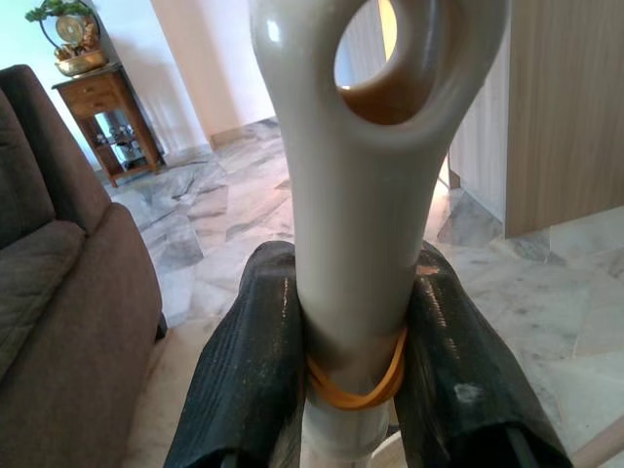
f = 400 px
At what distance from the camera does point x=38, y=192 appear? 88.8 cm
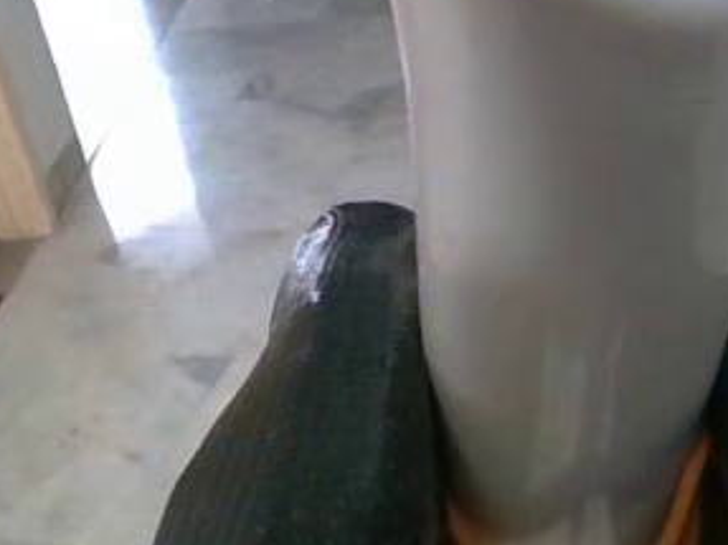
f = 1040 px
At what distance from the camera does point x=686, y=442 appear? 7.2 cm
